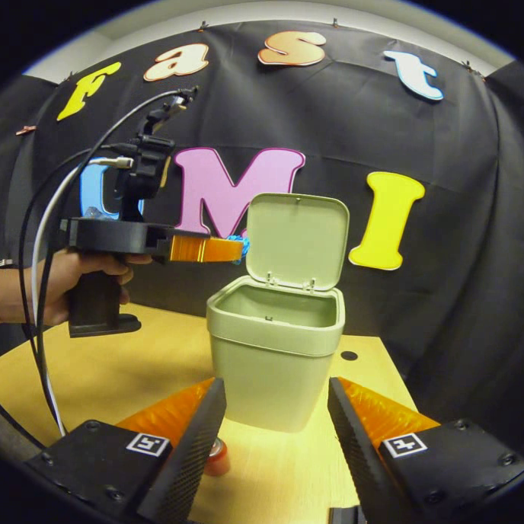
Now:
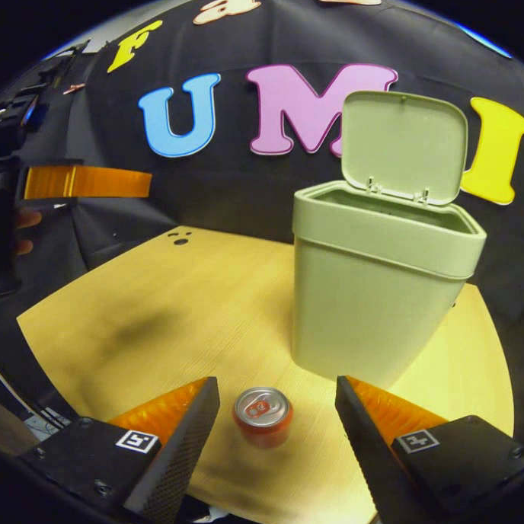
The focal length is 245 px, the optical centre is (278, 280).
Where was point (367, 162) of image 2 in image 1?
[266, 259]
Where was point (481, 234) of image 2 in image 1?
[340, 324]
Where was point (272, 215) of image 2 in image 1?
[192, 292]
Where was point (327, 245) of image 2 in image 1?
[232, 341]
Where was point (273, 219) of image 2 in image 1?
[193, 295]
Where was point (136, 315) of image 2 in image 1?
[86, 385]
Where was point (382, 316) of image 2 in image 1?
[278, 383]
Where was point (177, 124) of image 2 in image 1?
[111, 202]
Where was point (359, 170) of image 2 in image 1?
[260, 266]
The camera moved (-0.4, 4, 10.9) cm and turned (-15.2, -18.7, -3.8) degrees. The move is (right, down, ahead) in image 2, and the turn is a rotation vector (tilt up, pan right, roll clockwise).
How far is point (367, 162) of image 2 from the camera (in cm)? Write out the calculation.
Same point in image 1: (266, 259)
Lens distortion: too large to triangulate
Depth ≈ 31.9 cm
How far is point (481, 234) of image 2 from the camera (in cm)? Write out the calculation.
Same point in image 1: (340, 324)
Lens distortion: too large to triangulate
Depth ≈ 14.5 cm
